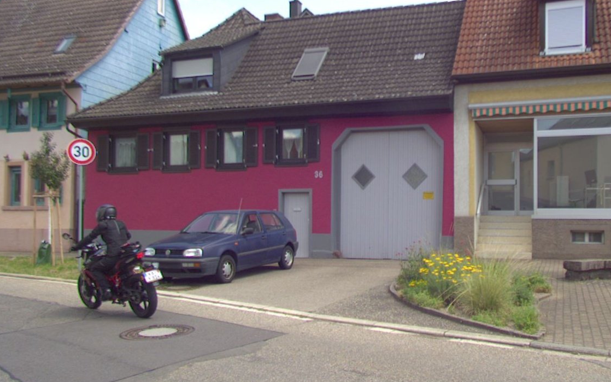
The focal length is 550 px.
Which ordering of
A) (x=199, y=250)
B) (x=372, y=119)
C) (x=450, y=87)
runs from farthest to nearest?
(x=372, y=119), (x=450, y=87), (x=199, y=250)

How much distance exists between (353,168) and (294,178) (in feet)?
6.01

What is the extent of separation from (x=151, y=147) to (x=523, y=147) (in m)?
11.9

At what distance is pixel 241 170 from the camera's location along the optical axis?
56.4ft

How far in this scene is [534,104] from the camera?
13.4 m

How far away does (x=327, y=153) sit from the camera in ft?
52.7

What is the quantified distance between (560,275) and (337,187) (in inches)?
283

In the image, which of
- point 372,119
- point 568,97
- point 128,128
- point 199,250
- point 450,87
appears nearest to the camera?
point 199,250

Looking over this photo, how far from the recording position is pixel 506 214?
15.8 meters

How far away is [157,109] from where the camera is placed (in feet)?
59.0

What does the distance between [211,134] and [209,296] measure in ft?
29.5

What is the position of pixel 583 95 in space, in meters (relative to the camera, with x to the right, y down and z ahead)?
(7.01, -2.33, 13.10)

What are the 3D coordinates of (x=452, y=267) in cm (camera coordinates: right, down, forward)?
(252, 127, 904)

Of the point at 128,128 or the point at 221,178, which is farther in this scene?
the point at 128,128

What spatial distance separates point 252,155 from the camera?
17028 mm

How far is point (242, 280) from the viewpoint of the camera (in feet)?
37.7

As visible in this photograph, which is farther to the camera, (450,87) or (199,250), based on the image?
(450,87)

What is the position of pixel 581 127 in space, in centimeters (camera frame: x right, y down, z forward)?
(827, -187, 1559)

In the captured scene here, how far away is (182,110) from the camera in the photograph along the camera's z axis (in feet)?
57.4

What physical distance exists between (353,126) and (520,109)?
4.67 m

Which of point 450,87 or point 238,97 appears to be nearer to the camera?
point 450,87

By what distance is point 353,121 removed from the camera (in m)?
15.7

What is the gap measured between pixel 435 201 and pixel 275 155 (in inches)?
198
